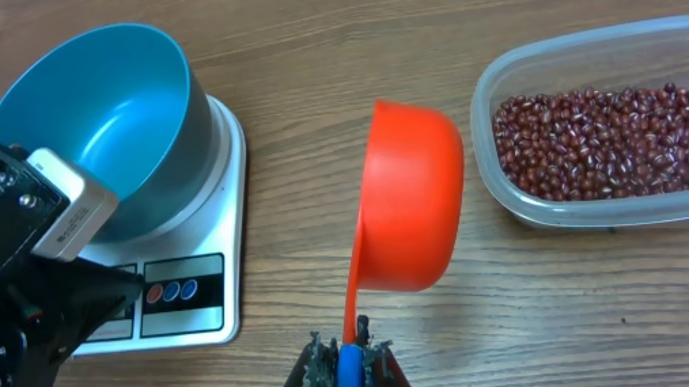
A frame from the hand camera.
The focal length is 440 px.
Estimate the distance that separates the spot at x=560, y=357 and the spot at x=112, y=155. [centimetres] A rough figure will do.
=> It comes to 37 centimetres.
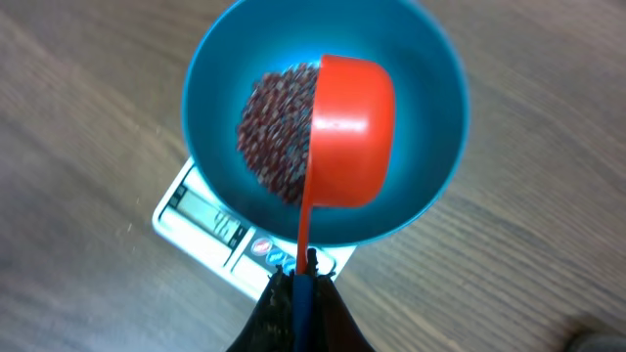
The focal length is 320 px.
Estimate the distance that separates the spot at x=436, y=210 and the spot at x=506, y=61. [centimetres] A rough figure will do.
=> It comes to 16 centimetres.
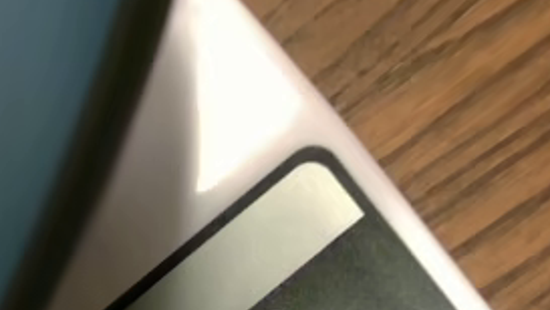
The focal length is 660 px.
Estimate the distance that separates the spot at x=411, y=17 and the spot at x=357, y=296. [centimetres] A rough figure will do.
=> It comes to 6 centimetres.
